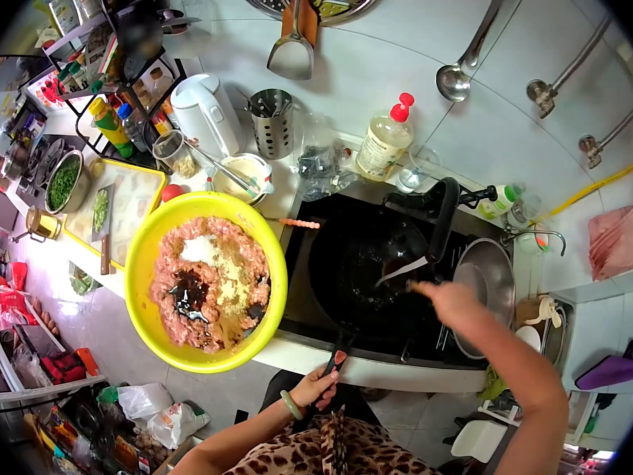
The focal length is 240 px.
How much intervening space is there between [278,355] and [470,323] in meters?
0.39

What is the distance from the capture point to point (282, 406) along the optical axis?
0.38 meters

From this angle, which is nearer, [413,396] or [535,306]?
[535,306]

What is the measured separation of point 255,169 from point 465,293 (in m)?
0.52

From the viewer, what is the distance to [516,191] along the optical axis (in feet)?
1.57

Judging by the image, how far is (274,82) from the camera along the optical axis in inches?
18.92

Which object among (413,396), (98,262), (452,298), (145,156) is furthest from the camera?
(413,396)

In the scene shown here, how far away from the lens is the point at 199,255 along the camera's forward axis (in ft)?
1.53

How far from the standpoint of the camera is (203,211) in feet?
1.60

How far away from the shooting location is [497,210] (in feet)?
1.88

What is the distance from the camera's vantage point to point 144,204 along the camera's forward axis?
21.51 inches

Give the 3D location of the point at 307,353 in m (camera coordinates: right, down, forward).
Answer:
(-0.020, 0.262, 0.506)

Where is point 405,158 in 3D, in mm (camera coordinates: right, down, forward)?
(234, -206, 585)

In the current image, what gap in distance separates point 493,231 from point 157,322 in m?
0.95

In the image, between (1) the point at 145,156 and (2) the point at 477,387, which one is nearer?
(2) the point at 477,387

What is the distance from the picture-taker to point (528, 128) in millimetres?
408

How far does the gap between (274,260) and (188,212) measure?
0.23 m

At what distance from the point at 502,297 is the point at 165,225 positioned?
913 millimetres

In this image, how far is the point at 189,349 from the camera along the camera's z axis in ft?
1.29

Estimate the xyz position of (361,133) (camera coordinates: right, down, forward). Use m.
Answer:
(0.119, -0.277, 0.597)

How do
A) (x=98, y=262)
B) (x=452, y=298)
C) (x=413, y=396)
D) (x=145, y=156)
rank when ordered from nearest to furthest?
(x=452, y=298)
(x=98, y=262)
(x=145, y=156)
(x=413, y=396)

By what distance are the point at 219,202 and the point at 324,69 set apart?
357 millimetres
